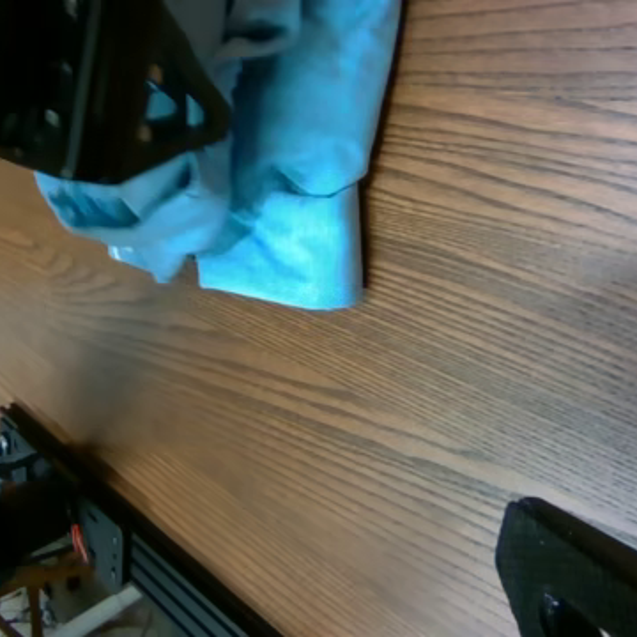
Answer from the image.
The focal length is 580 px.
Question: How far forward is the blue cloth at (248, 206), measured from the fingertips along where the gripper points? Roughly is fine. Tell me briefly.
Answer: 24 cm forward.

